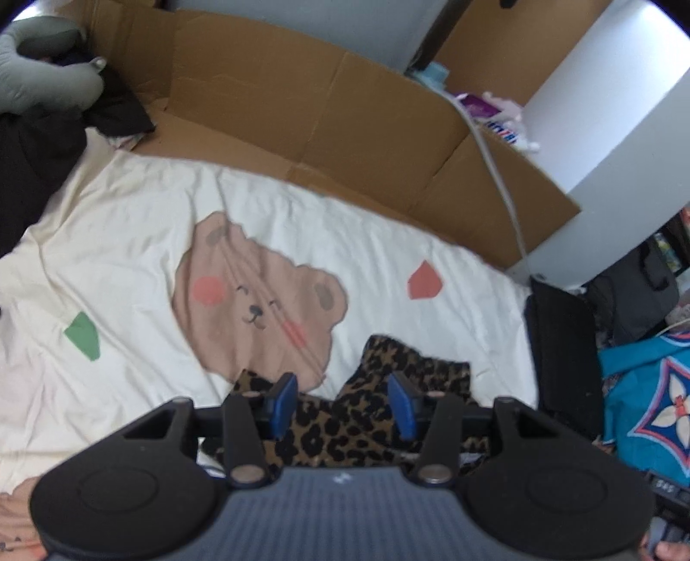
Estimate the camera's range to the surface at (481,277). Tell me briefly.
It's about 19.2 in away.
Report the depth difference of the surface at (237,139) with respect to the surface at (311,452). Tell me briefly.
8.6 in behind.
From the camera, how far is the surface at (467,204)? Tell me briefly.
The camera is 19.0 in from the surface at (467,204).
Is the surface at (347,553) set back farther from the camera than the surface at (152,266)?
No.
